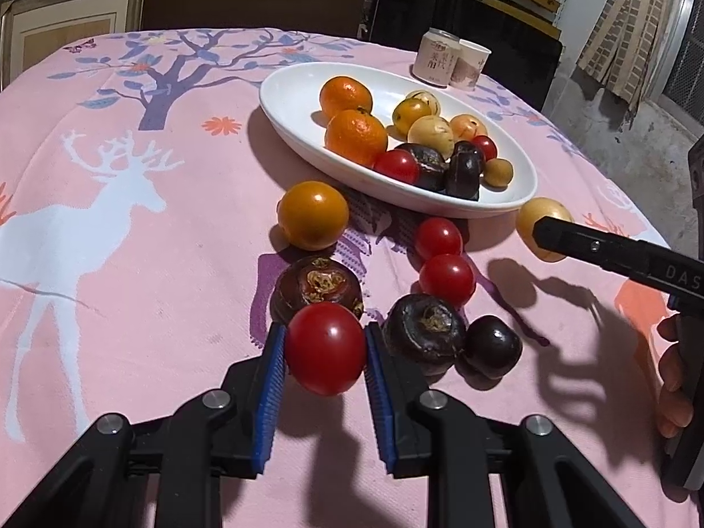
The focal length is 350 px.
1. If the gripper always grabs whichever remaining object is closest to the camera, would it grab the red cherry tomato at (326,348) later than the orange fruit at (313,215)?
no
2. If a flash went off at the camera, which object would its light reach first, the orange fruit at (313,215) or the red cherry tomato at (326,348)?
the red cherry tomato
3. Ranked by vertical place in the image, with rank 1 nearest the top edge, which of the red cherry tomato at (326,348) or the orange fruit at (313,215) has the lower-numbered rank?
the orange fruit
